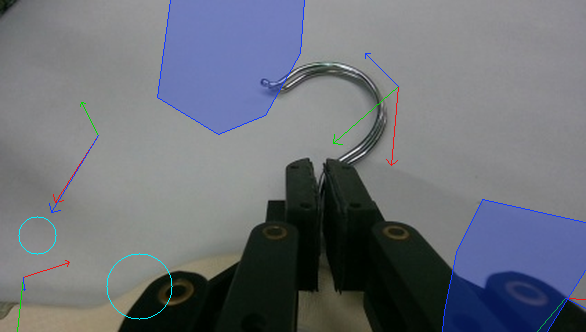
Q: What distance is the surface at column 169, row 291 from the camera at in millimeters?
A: Approximately 53 millimeters.
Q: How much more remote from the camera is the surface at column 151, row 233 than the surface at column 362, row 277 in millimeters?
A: Approximately 49 millimeters.
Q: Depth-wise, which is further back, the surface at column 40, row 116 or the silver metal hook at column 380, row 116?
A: The surface at column 40, row 116.
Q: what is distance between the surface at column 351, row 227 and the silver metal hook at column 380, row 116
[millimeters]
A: Approximately 64 millimeters.
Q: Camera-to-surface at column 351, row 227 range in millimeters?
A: Approximately 68 millimeters.
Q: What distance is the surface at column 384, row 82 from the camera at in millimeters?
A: Approximately 125 millimeters.
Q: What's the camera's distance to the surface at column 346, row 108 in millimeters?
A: Approximately 124 millimeters.
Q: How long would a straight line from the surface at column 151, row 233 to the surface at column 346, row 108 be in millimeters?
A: Approximately 94 millimeters.
